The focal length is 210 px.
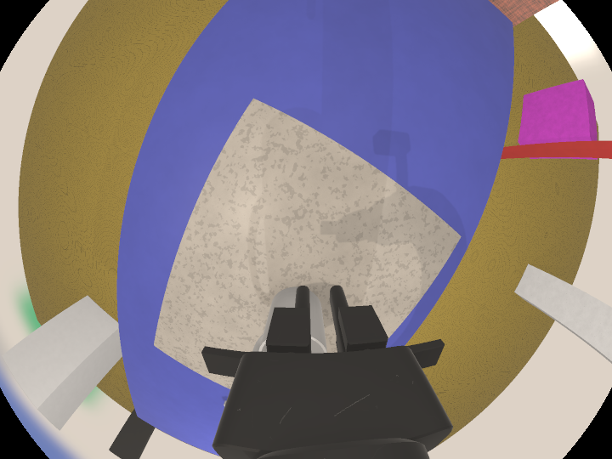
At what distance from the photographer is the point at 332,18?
224 millimetres

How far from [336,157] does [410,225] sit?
0.148 m

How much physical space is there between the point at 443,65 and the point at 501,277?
196.3 centimetres

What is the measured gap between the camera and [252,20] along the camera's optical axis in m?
0.223

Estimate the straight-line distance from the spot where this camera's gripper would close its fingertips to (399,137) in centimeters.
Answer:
24.3

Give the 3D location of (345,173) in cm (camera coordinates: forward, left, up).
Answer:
(27.9, -5.3, 7.5)

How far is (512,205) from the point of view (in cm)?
117.4

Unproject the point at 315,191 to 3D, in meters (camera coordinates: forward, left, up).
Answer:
(0.283, -0.013, 0.051)

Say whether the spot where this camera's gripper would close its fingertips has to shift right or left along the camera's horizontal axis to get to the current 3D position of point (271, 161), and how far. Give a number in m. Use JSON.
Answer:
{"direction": "left", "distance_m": 0.057}

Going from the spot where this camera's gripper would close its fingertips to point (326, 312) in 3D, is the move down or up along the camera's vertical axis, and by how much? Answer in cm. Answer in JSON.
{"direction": "down", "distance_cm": 8.0}

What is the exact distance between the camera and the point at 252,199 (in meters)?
0.285

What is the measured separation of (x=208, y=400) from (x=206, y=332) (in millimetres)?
263

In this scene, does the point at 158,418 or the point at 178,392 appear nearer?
the point at 178,392

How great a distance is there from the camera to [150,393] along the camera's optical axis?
40.0 centimetres

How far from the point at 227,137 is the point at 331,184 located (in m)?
0.160

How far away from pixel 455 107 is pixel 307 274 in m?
0.366

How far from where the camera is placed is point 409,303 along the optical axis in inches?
12.64

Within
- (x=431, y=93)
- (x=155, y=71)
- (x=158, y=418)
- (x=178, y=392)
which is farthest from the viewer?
(x=155, y=71)

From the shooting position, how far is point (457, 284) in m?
1.300

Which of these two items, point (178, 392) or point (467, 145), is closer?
point (467, 145)

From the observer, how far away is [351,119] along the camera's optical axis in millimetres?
263

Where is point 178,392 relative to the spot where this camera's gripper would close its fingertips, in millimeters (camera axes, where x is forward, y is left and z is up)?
(220, 351, -384)

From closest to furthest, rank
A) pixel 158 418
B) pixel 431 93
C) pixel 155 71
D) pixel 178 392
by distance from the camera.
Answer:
pixel 431 93, pixel 178 392, pixel 158 418, pixel 155 71

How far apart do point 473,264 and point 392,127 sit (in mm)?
1589

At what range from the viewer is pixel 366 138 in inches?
10.58

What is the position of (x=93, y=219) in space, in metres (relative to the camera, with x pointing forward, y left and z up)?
(1.186, 1.806, 0.083)
